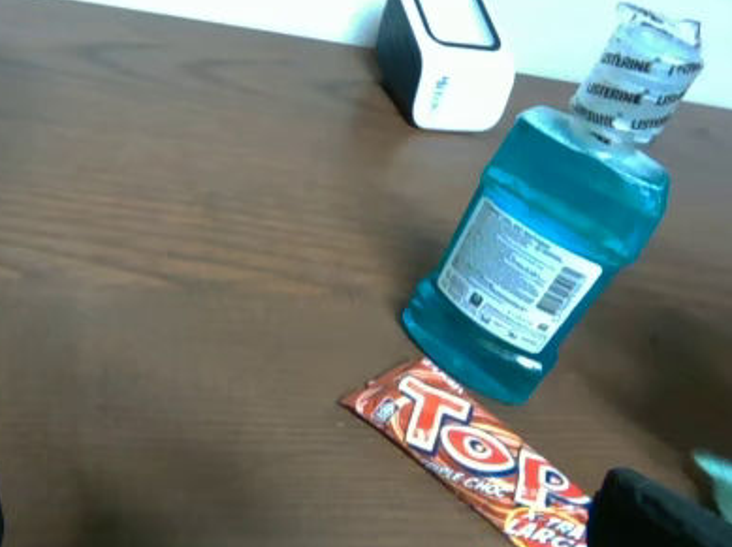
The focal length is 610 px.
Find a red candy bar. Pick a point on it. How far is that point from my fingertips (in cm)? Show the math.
Where the fingertips would meet: pixel (285, 503), depth ≈ 9.5 cm
Red candy bar: pixel (411, 405), depth ≈ 27.2 cm
Ahead = object depth - fingertip depth = 27.2 - 9.5 = 17.7 cm
Right of the fingertips ≈ 5.4 cm
Down from the fingertips ≈ 1.9 cm
Total distance = √(ahead² + right² + down²) = √(17.7² + 5.4² + 1.9²) = 18.6 cm
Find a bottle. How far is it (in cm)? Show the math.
Pixel: (565, 209)
Edge pixels: (497, 150), (645, 244)
Apparent span = √((645 - 497)² + (244 - 150)²) = 175 px
True span ≈ 6.8 cm
Distance = focal length · true span / apparent span = 610 · 6.8 / 175 = 23.7 cm
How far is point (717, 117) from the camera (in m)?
0.689
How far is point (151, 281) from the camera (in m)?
0.314
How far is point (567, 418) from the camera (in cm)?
31.1
